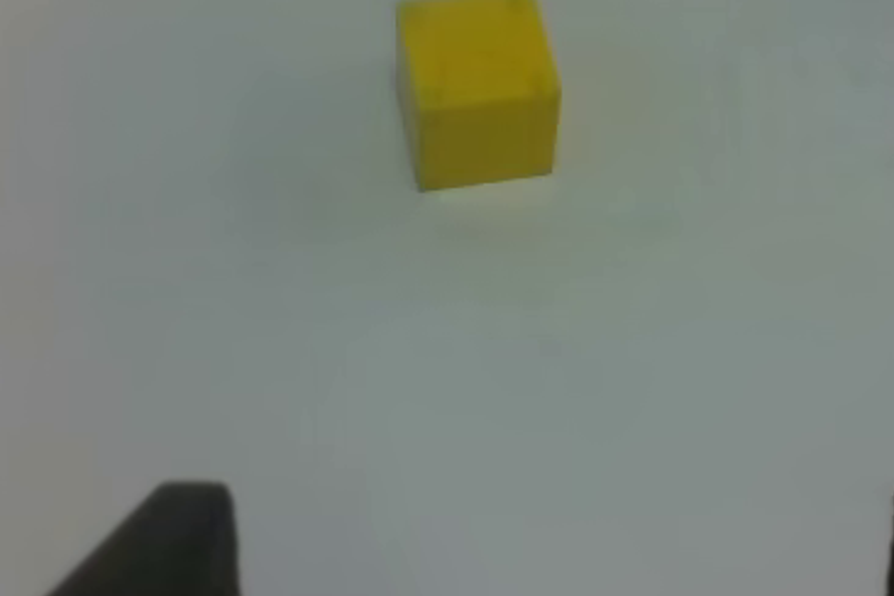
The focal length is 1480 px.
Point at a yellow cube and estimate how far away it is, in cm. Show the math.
Position in the image: (477, 89)
Opposite edges: (399, 97), (557, 77)
Size in pixels = √((557 − 399)² + (97 − 77)²) = 159 px
Physical size ≈ 4.5 cm
Depth = focal length × physical size / size in pixels = 1480 × 4.5 / 159 = 41.9 cm
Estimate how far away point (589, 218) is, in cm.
42.2
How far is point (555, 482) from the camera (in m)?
0.375
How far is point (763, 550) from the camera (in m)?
0.364
